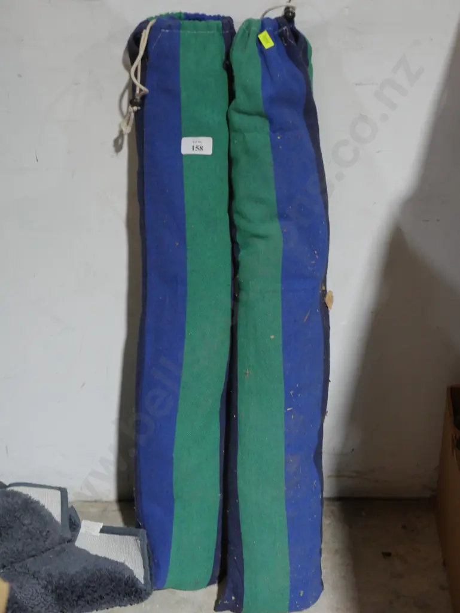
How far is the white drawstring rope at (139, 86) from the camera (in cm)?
162.0
